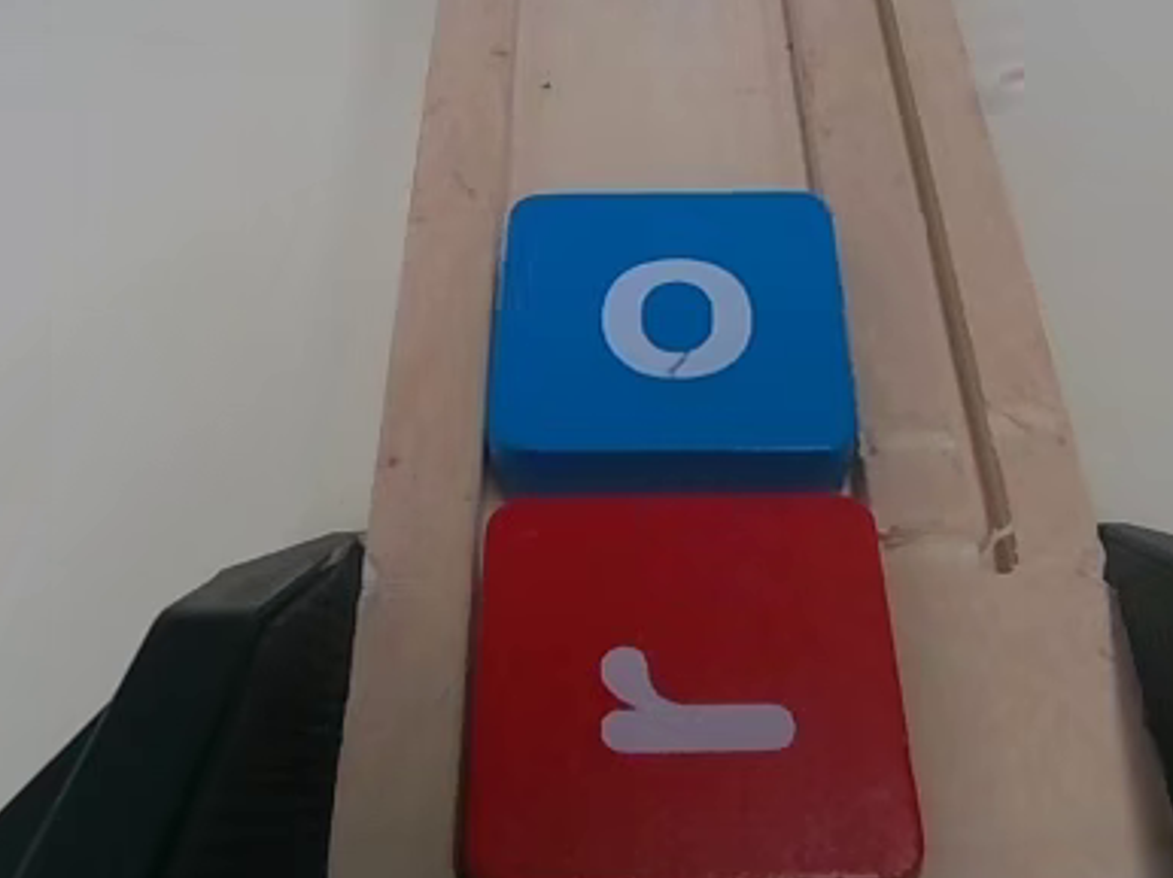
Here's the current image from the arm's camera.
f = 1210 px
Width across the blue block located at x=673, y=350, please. 3.0 centimeters
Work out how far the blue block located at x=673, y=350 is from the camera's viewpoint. 10.2 centimeters
